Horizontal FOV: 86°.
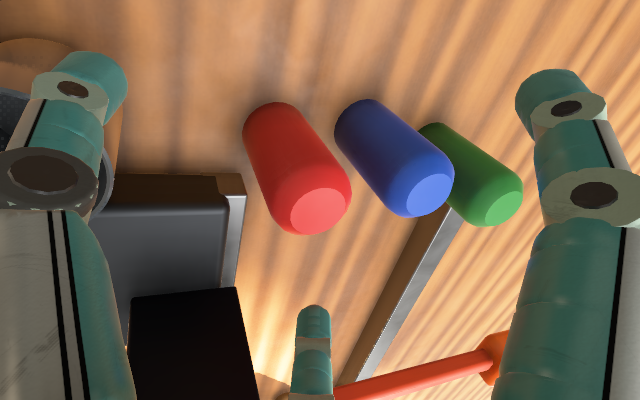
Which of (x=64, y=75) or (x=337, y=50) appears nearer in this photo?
(x=64, y=75)

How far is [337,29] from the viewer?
0.838 feet

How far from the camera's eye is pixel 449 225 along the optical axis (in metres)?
0.396

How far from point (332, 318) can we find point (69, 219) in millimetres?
469

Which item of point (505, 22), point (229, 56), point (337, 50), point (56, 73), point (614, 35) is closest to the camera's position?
point (56, 73)

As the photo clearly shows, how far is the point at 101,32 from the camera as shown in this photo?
0.682 ft

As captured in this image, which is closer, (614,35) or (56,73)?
(56,73)

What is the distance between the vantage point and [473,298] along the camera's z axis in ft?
2.046

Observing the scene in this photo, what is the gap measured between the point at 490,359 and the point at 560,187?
30.2cm

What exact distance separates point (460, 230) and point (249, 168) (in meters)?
0.319

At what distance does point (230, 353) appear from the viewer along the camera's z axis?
0.254 metres

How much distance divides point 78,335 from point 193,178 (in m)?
0.235

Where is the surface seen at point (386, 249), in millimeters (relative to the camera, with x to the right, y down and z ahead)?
(86, 64, 441)

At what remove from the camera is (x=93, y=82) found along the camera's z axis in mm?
94

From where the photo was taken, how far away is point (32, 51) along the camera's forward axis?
17.7 centimetres

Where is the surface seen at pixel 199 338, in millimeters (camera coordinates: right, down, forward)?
(-91, 104, 258)

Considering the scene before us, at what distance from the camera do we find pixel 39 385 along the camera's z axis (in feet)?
0.145

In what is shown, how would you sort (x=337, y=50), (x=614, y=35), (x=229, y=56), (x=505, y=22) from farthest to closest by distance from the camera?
1. (x=614, y=35)
2. (x=505, y=22)
3. (x=337, y=50)
4. (x=229, y=56)

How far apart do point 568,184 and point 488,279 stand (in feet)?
1.962

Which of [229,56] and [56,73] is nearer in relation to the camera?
[56,73]

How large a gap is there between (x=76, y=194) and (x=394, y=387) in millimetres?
271

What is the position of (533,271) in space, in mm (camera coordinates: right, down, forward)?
(40, 13, 63)

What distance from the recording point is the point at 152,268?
265mm
